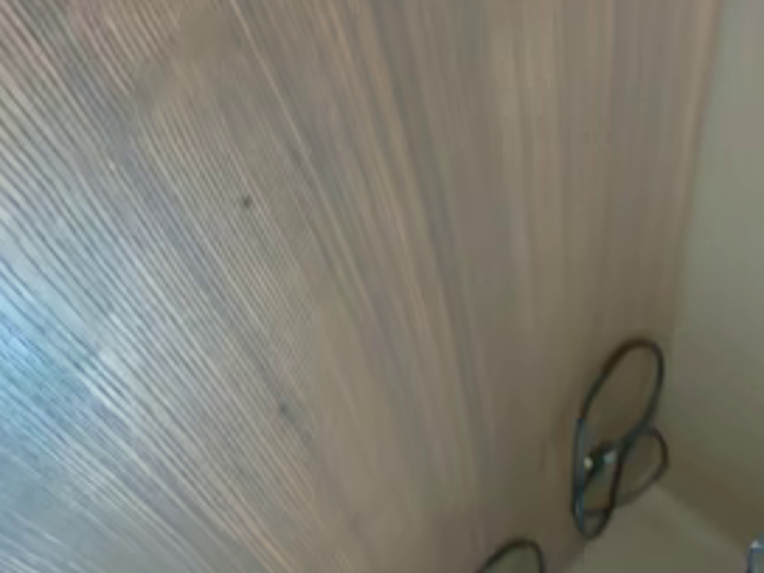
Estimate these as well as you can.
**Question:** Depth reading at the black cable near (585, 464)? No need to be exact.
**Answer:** 82 cm.

